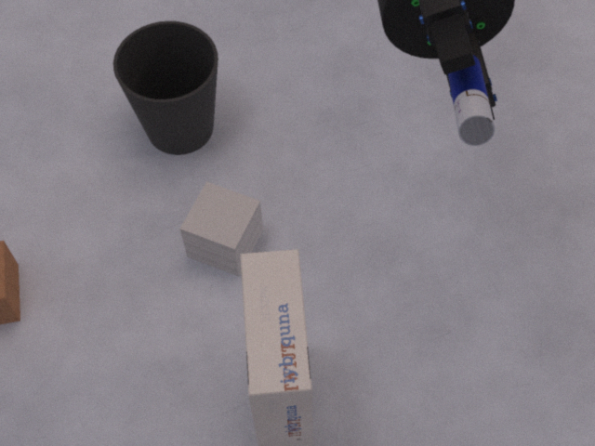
Operator: distance from camera to the cup at (x=166, y=75)?
(a) 84.3 cm
(b) 25.7 cm
(c) 46.5 cm
(d) 14.2 cm
Robot: (a) 84.3 cm
Operator: How far back from the battery at (x=471, y=105) is the spot at (x=141, y=39) along the optical axis?
(a) 33.4 cm
(b) 55.7 cm
Robot: (a) 33.4 cm
Operator: Give me the range from the camera to the box at (x=277, y=348).
(a) 57.4 cm
(b) 35.3 cm
Robot: (a) 57.4 cm
Operator: Tell me the distance from the camera to the spot at (x=274, y=290).
(a) 59.3 cm
(b) 97.6 cm
Robot: (a) 59.3 cm
Operator: Which one's nearer, the spot at (x=284, y=271) or the spot at (x=214, y=203)?
(a) the spot at (x=284, y=271)
(b) the spot at (x=214, y=203)
Robot: (a) the spot at (x=284, y=271)
